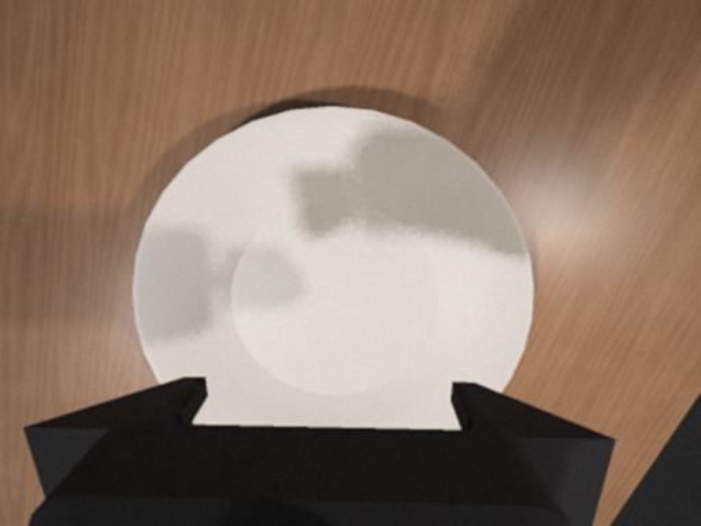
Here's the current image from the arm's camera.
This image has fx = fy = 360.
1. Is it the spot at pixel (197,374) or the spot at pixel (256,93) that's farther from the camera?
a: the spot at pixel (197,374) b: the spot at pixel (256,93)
a
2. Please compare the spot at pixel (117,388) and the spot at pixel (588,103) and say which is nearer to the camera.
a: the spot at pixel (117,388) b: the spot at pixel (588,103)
b
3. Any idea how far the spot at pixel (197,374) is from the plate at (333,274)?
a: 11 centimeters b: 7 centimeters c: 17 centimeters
a
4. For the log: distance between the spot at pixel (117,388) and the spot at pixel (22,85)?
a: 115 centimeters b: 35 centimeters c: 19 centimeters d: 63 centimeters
c
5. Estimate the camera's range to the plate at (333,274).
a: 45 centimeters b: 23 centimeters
b
